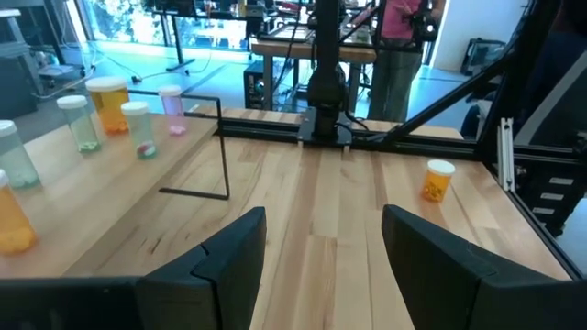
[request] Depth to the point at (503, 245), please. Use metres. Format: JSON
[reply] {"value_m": 0.453}
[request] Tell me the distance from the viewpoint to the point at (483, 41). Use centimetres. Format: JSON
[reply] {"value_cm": 455.5}
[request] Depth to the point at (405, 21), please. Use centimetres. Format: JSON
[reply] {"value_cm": 185.9}
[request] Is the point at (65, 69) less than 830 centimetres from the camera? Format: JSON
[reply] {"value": true}
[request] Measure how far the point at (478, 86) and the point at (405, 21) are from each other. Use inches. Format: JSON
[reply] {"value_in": 58.9}
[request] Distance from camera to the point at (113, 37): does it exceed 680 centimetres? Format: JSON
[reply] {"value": false}
